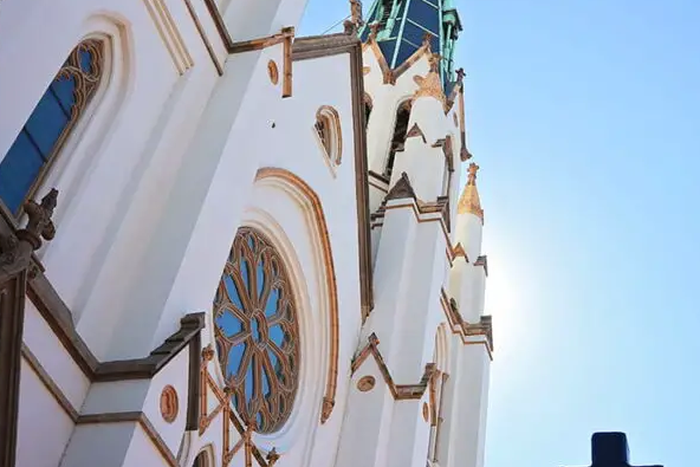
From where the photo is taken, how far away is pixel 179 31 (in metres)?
10.8

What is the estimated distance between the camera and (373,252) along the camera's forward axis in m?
16.8

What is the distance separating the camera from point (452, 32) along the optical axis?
29.7 meters

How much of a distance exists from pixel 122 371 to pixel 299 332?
510 centimetres

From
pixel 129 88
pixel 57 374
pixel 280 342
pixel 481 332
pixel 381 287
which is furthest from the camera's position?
pixel 481 332

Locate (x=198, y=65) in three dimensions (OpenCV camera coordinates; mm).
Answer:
(-1624, -1805, 11156)

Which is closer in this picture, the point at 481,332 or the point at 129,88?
the point at 129,88

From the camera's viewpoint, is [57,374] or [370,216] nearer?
[57,374]

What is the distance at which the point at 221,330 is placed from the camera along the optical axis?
1189cm

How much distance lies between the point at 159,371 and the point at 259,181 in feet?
14.3

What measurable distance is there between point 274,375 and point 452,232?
9.50m

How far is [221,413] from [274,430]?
1.71 m

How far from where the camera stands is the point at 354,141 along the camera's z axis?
15.2 meters

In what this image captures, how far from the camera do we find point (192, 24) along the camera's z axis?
36.2 ft

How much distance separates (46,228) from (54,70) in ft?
4.64

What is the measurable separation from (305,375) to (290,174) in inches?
104

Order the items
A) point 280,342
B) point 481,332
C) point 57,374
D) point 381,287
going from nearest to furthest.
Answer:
1. point 57,374
2. point 280,342
3. point 381,287
4. point 481,332

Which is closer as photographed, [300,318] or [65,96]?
[65,96]

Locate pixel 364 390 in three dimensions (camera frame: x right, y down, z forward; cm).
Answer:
(21, 218, 1435)

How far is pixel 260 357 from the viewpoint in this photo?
12.6m

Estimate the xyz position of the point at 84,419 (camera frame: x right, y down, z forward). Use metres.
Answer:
(-2.13, 1.50, 8.56)

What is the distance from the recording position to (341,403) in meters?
14.2

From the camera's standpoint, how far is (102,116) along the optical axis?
32.0 feet
